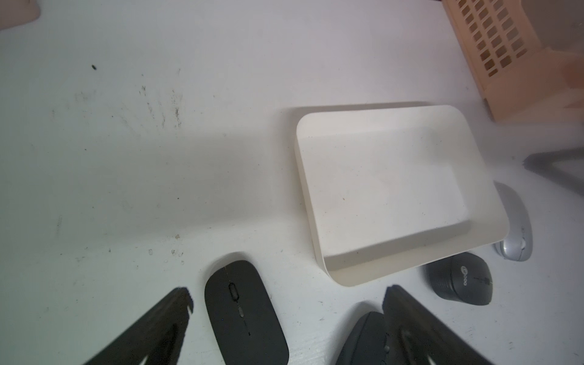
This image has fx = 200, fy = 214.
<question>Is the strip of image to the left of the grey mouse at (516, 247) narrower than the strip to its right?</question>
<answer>no</answer>
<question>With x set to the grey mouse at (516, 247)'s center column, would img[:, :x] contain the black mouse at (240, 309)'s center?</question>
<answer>yes</answer>
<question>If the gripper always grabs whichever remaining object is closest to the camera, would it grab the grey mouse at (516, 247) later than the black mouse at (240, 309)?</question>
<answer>yes</answer>
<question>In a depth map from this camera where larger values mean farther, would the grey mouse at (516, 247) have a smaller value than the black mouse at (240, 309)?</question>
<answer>no</answer>
